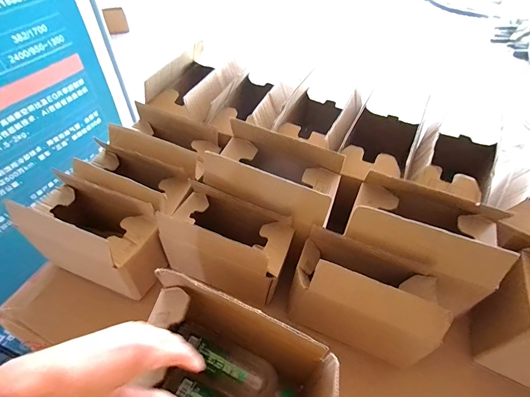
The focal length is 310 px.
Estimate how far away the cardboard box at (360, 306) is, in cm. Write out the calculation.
Edges: (296, 266), (448, 331)
True size ≈ 25.8 cm
Apparent size = √((448 − 296)² + (331 − 266)²) = 165 px
Distance from the camera = focal length × true size / apparent size = 310 × 25.8 / 165 = 48.5 cm
